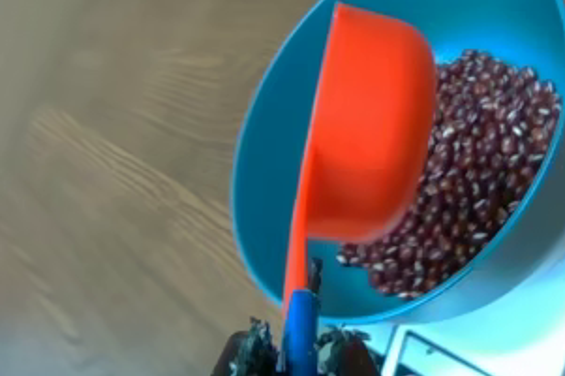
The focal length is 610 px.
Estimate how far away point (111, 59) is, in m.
0.77
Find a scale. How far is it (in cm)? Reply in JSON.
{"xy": [479, 369], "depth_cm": 25.9}
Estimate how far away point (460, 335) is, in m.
0.27
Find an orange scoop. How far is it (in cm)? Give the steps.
Pixel: (374, 96)
Edges: (305, 154), (418, 176)
Apparent size = √((418 − 305)² + (176 − 154)²) = 115 px
True size ≈ 2.8 cm
Distance = focal length × true size ÷ apparent size = 610 × 2.8 ÷ 115 = 14.9 cm
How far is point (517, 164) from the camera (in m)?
0.25
